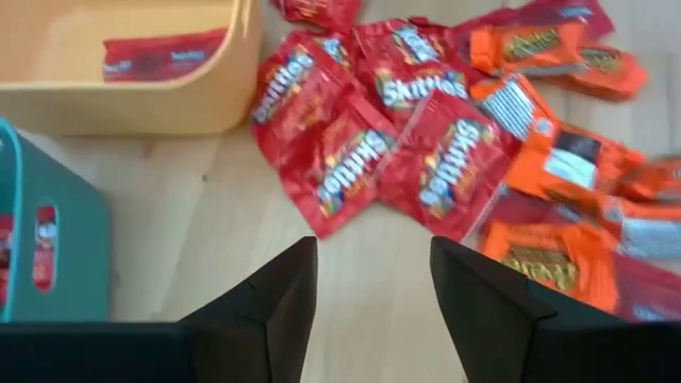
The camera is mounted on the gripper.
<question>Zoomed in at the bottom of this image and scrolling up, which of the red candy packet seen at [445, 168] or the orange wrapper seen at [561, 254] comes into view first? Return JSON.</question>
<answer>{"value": "the orange wrapper"}</answer>
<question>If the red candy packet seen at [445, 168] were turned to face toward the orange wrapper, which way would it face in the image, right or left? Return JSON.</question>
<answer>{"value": "right"}</answer>
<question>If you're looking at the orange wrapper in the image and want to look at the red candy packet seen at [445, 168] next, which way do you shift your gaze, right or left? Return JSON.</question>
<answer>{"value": "left"}</answer>
